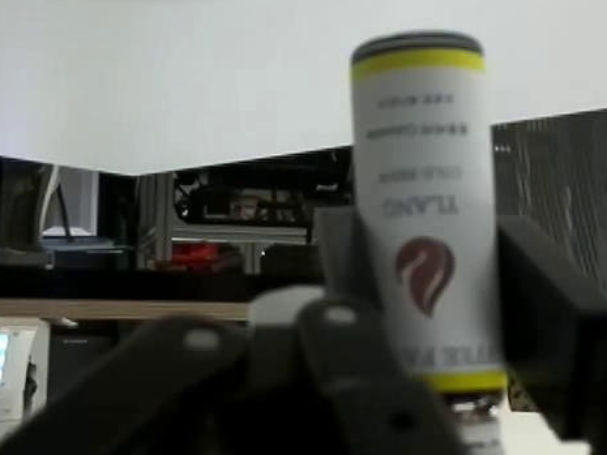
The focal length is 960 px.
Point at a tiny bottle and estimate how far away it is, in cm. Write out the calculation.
Location: (426, 202)
Edge pixels: (371, 259), (495, 252)
Apparent size = sqrt((495 - 371)^2 + (259 - 252)^2) = 124 px
Real size: about 2.0 cm
Distance = focal length * real size / apparent size = 960 * 2.0 / 124 = 15.5 cm
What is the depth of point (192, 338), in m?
0.12
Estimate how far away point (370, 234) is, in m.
0.16
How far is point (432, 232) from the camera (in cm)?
15.4
